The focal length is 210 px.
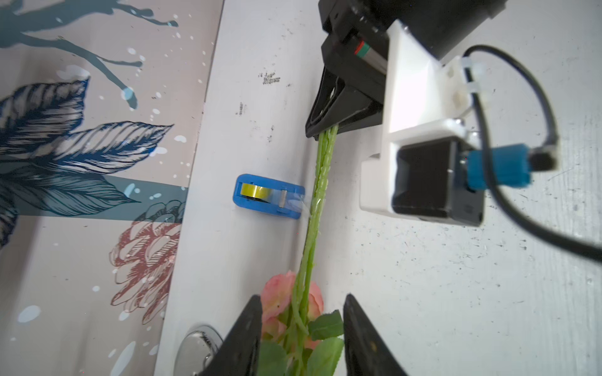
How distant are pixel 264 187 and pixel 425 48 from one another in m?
0.268

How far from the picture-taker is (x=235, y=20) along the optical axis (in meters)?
0.555

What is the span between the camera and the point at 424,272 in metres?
0.247

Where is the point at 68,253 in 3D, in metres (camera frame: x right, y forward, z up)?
(-0.429, 0.391, -0.121)

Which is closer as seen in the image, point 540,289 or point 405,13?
point 405,13

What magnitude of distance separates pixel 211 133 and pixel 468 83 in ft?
1.719

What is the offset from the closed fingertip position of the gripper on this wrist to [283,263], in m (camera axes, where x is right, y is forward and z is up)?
(-0.026, 0.252, -0.071)

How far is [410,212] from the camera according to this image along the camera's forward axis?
90 millimetres

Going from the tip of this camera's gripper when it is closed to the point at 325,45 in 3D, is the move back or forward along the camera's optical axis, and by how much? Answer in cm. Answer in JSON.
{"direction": "forward", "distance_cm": 2.5}

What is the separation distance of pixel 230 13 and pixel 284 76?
0.322 metres

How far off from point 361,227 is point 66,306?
54.7 cm

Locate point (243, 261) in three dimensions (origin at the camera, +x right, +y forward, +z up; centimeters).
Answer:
(-10.4, 39.3, -13.5)

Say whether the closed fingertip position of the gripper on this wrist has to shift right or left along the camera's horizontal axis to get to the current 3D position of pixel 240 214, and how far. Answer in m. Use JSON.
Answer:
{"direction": "left", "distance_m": 0.118}

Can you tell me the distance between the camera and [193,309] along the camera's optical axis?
0.439 metres

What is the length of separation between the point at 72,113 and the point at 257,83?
0.347m

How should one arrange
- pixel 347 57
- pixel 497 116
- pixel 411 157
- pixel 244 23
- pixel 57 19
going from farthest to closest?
1. pixel 244 23
2. pixel 57 19
3. pixel 497 116
4. pixel 347 57
5. pixel 411 157

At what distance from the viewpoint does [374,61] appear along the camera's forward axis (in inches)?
4.59

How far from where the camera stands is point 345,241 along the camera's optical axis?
301mm

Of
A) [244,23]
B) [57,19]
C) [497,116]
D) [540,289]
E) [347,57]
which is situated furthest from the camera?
[244,23]

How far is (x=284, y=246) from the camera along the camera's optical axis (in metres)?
0.352

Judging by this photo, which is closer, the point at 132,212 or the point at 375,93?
the point at 375,93

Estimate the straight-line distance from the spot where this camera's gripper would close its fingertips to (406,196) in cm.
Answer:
6.5

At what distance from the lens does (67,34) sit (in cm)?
38.2

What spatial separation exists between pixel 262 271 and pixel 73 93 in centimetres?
46.4

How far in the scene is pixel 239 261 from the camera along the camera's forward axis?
39.9cm

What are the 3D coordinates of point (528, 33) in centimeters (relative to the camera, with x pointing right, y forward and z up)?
(25.6, 23.6, 15.8)
